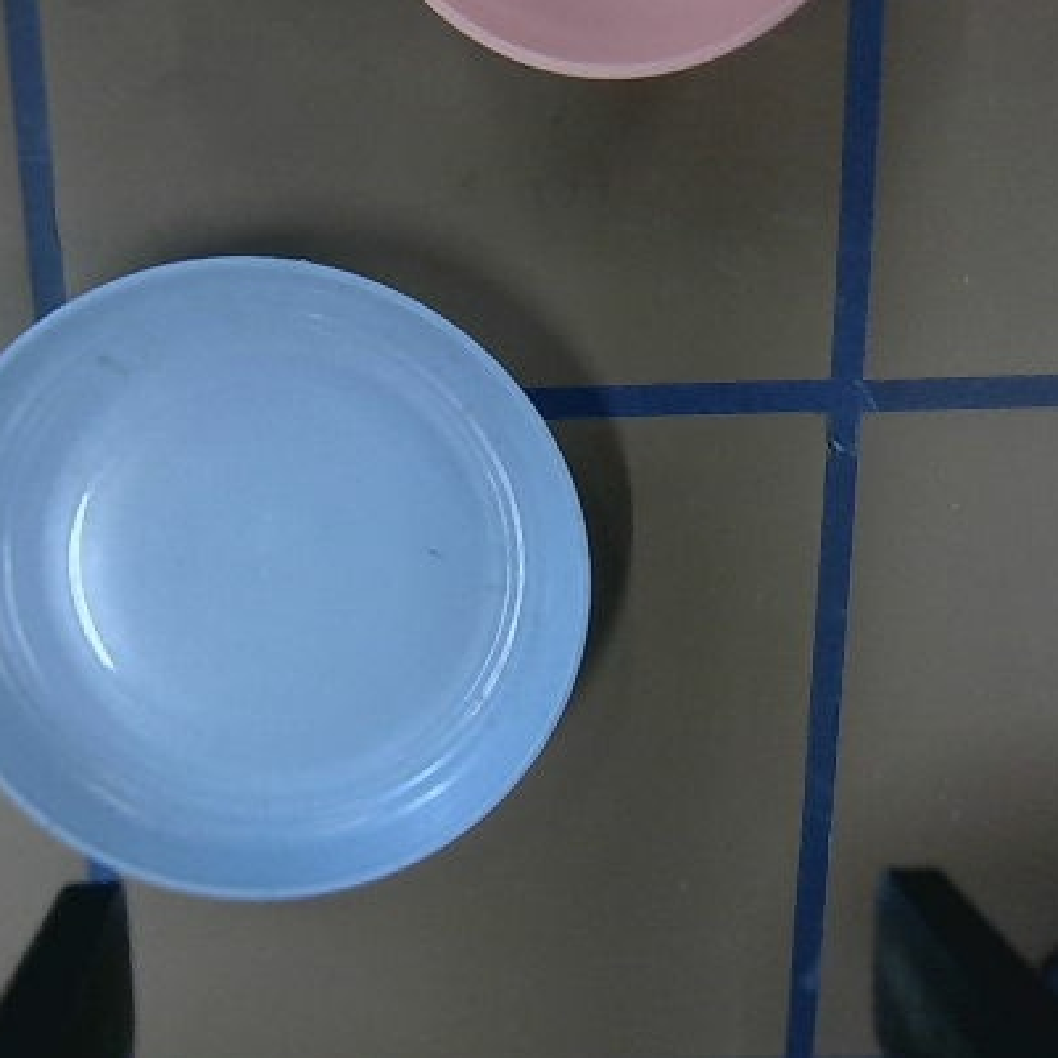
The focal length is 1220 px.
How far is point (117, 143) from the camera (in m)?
0.36
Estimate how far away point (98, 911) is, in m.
0.14
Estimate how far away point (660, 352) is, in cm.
37.1
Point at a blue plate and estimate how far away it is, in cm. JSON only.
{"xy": [254, 579], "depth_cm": 38.5}
